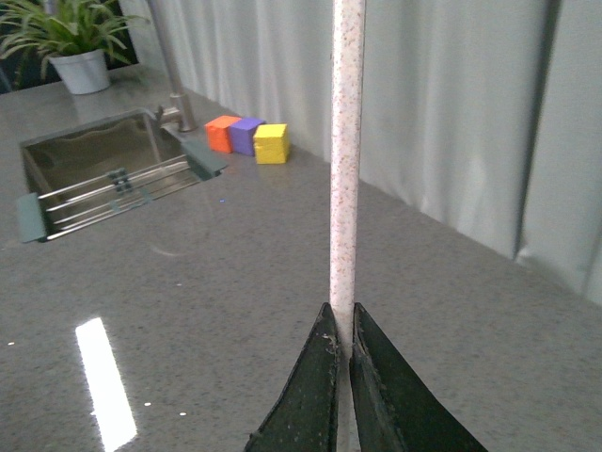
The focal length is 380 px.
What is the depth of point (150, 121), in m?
1.127
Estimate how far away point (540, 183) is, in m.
0.409
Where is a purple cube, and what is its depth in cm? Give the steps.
Position in the image: (241, 131)
Endpoints: (237, 152), (249, 117)
Size in the image = √((249 − 237)² + (152 − 117)²) = 37 px
Real size ≈ 8.2 cm
Distance = focal length × real size / size in the image = 380 × 8.2 / 37 = 84.2 cm
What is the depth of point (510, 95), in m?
0.406
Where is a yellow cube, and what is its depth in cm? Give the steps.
Position in the image: (270, 138)
Endpoints: (271, 124), (271, 163)
Size in the image = 163 − 124 = 39 px
Real size ≈ 8.2 cm
Distance = focal length × real size / size in the image = 380 × 8.2 / 39 = 79.9 cm
